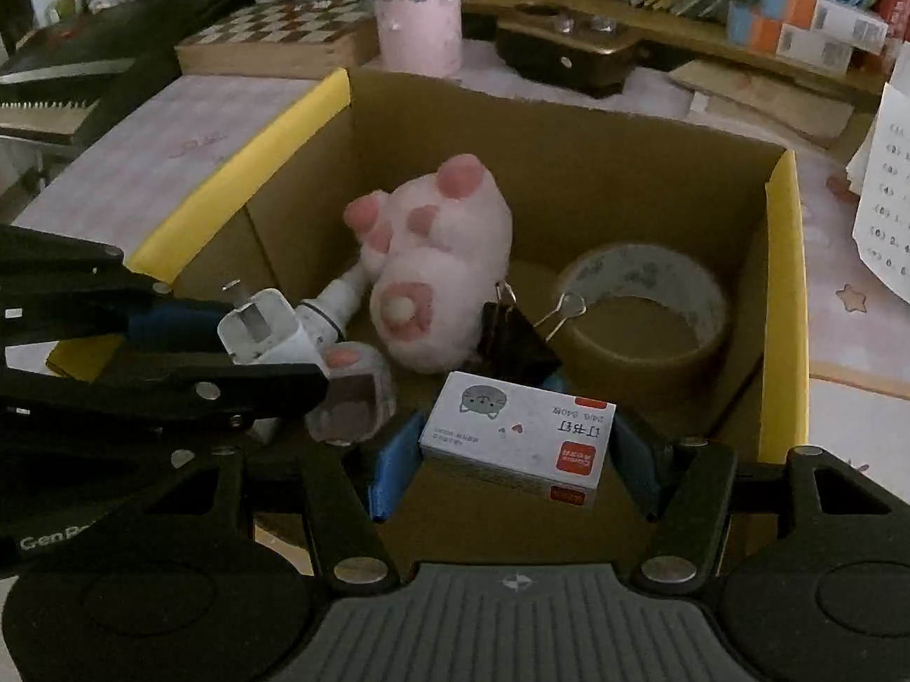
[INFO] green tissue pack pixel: no green tissue pack in view
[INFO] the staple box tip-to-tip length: 0.05 meters
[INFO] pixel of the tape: <642, 305>
